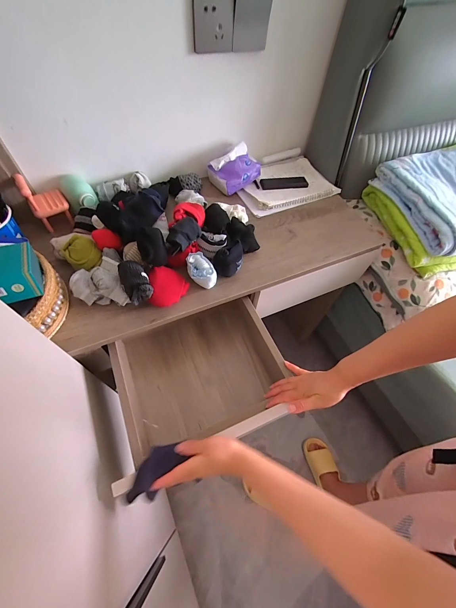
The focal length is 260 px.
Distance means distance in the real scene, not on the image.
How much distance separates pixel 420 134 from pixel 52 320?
1.008 metres

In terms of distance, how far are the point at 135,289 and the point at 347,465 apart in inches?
41.29

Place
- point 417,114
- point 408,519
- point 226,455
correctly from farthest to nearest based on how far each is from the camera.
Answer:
point 417,114 > point 408,519 > point 226,455

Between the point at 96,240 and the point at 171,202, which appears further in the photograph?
the point at 171,202

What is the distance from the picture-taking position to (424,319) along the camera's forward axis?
363mm

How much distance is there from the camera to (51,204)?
579 mm

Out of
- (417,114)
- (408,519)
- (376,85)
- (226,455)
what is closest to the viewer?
(226,455)

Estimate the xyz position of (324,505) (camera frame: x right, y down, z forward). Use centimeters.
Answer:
(12.2, 25.6, 32.6)

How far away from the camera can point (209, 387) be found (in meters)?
0.592

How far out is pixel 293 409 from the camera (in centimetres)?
42.8

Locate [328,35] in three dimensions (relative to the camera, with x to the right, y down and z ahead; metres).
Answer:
(0.196, -0.522, 0.499)

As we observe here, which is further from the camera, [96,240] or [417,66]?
[417,66]

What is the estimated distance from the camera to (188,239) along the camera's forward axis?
0.518 meters

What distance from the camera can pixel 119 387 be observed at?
0.491 m

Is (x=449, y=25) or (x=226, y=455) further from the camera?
(x=449, y=25)

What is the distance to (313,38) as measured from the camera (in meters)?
0.488

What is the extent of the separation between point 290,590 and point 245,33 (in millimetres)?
1545

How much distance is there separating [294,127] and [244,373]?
912 millimetres

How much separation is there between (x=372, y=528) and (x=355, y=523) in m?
0.019

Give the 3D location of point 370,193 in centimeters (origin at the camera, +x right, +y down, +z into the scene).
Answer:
(40.7, -31.7, 73.5)

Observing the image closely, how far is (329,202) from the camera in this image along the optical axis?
729 millimetres

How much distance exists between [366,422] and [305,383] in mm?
790

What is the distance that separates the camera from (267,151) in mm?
1080
